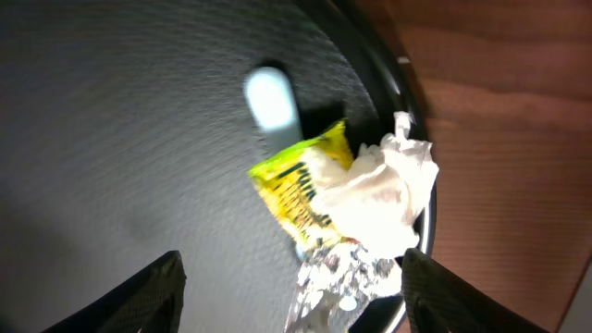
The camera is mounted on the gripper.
> Is the pebbled round black tray at x=132, y=147 within 0.04 meters of the gripper's line of approach?
Options: Yes | No
No
> Q: how far are the fingertips from the crinkled yellow wrapper at x=280, y=175?
Options: 0.066 meters | 0.034 meters
0.066 meters
> Forward gap along the approach axis between gripper tips and the pebbled round black tray at x=132, y=147?
Options: 0.053 meters | 0.093 meters
0.093 meters
